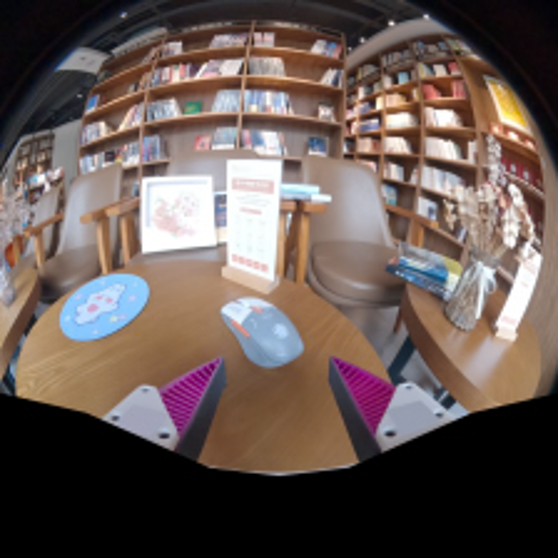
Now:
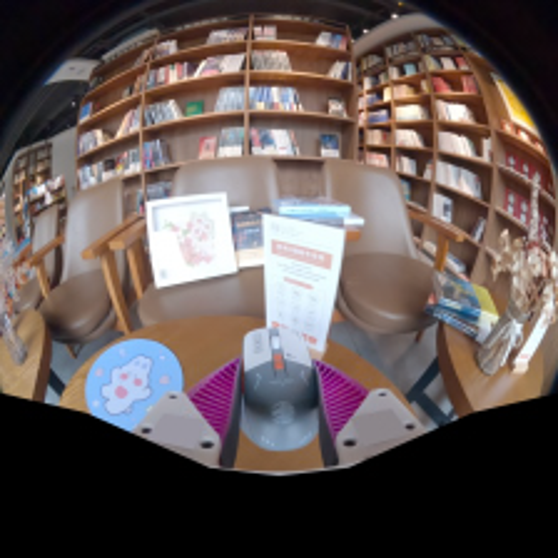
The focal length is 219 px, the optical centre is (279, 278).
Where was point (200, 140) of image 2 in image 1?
[196, 138]
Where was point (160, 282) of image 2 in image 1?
[146, 249]
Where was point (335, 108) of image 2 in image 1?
[324, 113]
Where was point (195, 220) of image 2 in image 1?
[183, 198]
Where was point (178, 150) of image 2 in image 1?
[174, 147]
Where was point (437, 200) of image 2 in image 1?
[422, 204]
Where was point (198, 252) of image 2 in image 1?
[182, 226]
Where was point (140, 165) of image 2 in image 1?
[138, 158]
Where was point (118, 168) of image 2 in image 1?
[117, 160]
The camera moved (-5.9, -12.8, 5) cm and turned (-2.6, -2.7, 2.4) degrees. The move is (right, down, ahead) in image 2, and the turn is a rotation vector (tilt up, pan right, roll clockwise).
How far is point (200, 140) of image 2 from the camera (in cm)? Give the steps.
Match in image 1: (196, 138)
Lens distortion: too large to triangulate
Estimated depth ~ 150.9 cm
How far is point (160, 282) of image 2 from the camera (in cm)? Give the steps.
Match in image 1: (146, 249)
Lens distortion: too large to triangulate
Estimated depth ~ 63.3 cm
